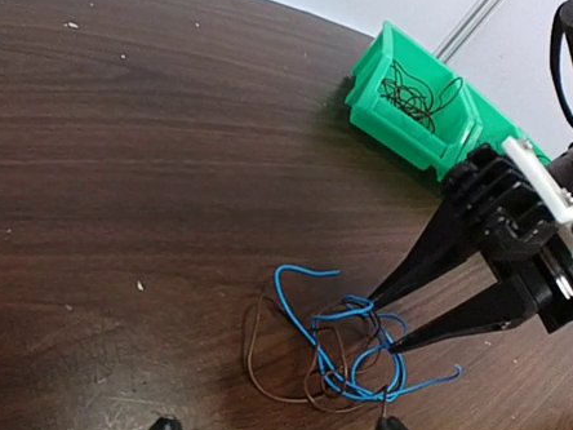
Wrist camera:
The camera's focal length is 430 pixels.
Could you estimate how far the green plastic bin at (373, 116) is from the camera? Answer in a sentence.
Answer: The green plastic bin at (373, 116) is at a depth of 40.4cm.
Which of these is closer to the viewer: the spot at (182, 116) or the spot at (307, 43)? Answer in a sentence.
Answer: Between the spot at (182, 116) and the spot at (307, 43), the one closer to the camera is the spot at (182, 116).
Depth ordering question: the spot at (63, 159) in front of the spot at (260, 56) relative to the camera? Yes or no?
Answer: Yes.
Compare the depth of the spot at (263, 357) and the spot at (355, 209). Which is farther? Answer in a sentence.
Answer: Measured from the camera, the farther of the spot at (263, 357) and the spot at (355, 209) is the spot at (355, 209).
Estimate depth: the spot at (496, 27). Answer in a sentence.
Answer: The z-distance from the camera to the spot at (496, 27) is 79.4cm.
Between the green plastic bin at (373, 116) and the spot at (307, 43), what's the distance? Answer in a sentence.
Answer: As the crow flies, the green plastic bin at (373, 116) to the spot at (307, 43) is 18.1cm.
